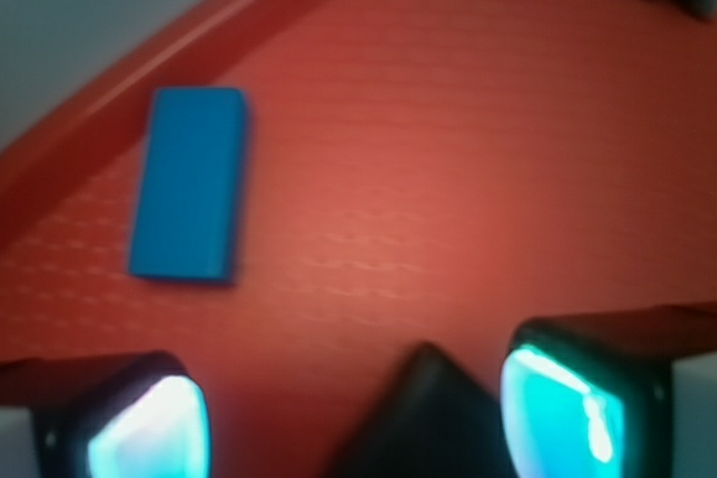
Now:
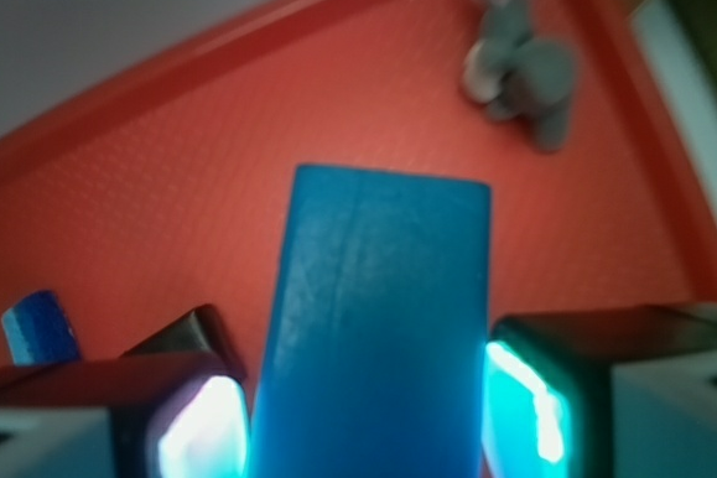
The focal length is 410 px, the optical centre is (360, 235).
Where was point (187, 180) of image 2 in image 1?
[288, 160]
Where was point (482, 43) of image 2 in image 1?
out of view
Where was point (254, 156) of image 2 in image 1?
[382, 101]
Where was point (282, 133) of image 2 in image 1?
[411, 61]
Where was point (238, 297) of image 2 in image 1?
[433, 313]
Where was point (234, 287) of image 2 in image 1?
[422, 299]
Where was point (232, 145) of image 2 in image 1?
[342, 94]
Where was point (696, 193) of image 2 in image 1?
out of view
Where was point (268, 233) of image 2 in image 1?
[443, 201]
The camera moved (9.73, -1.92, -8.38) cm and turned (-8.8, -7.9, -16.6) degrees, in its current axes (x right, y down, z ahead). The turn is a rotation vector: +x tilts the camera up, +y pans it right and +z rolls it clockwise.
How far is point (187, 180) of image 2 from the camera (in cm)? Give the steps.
Same point in image 1: (288, 160)
Lens distortion: small
Corrected for the turn = (288, 160) rotated by (8.8, 7.9, 16.6) degrees = (377, 84)
Parallax in x = 377 - 187 = 190 px
Pixels from centre = 377 - 360 = 17 px
Depth = (focal length × move right - pixels from centre × move ahead) / parallax = (410 × 9.73 - 17 × (-8.38)) / 190 = (3989.3 - (-142.46)) / 190 = 4131.76 / 190 = 21.7 cm
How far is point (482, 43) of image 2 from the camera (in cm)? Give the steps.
Same point in image 1: out of view, so can't triangulate
Depth by eye ≈ 17.6 cm
